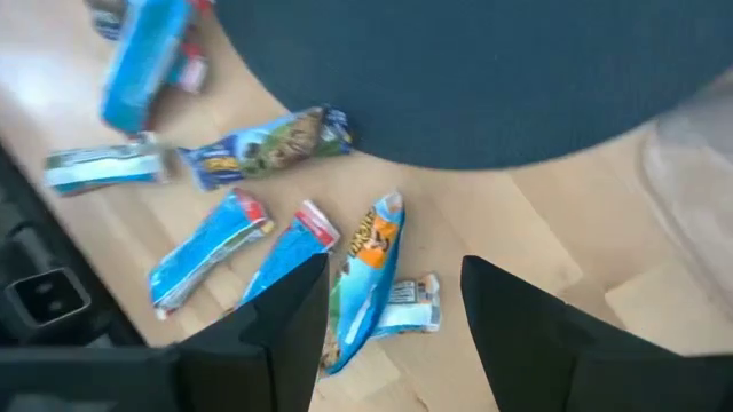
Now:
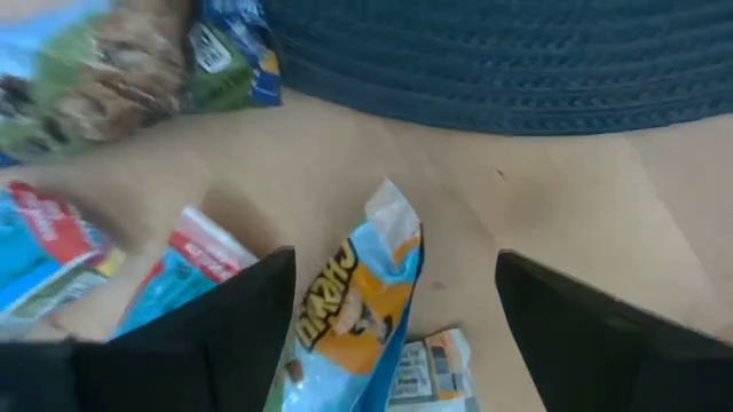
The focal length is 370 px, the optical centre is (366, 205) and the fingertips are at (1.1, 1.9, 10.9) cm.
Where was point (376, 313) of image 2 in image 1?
[382, 237]
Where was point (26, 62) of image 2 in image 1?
[260, 137]
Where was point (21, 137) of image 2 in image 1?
[248, 167]
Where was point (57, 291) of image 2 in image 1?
[244, 236]
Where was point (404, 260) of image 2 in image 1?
[394, 213]
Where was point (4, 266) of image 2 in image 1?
[227, 221]
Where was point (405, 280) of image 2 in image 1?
[394, 221]
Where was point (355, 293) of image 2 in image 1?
[374, 229]
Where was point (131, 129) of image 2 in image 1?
[292, 163]
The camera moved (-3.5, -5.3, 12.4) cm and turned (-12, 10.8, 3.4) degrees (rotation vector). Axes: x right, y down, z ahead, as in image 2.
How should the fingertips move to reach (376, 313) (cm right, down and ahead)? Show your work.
In image 1: (382, 237)
Lens distortion: small
With the camera's turn undone = (382, 237) rotated by (12, -10.8, -3.4) degrees = (311, 160)
Disparity in y = 160 − 313 = -153 px
Pixels from centre = 160 − 205 = -45 px
Depth = (focal length × move down − pixels from centre × move ahead) ÷ disparity = (370 × (-5.3) − (-45) × 12.4) ÷ (-153) = (-1961 − (-558)) ÷ (-153) = -1403 ÷ (-153) = 9.2 cm
Right of the camera = (x − centre x) × depth ÷ focal length = (376 − 366) × 9.2 ÷ 370 = 0.2 cm
Down from the camera = (y − centre y) × depth ÷ focal length = (313 − 205) × 9.2 ÷ 370 = 2.7 cm
Offset = (right, down, depth) − fingertips = (0.2, 2.7, 9.2) − (1.1, 1.9, 10.9) = (-0.9, 0.8, -1.7) cm
Would closing now pinch that exact spot? yes
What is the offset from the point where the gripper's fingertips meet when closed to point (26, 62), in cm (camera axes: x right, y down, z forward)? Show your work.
In image 1: (260, 137)
Lens distortion: small
With the camera's turn undone = (260, 137) rotated by (12, -10.8, -3.4) degrees = (162, 53)
Disparity in x = 162 − 26 = 136 px
Pixels from centre = 162 − 366 = -204 px
Depth = (focal length × move right − pixels from centre × move ahead) ÷ disparity = (370 × (-3.5) − (-204) × 12.4) ÷ 136 = (-1295 − (-2529.6)) ÷ 136 = 1234.6 ÷ 136 = 9.1 cm
Right of the camera = (x − centre x) × depth ÷ focal length = (26 − 366) × 9.1 ÷ 370 = -8.4 cm
Down from the camera = (y − centre y) × depth ÷ focal length = (62 − 205) × 9.1 ÷ 370 = -3.5 cm
Offset = (right, down, depth) − fingertips = (-8.4, -3.5, 9.1) − (1.1, 1.9, 10.9) = (-9.5, -5.4, -1.8) cm
Would closing now pinch that exact spot? no
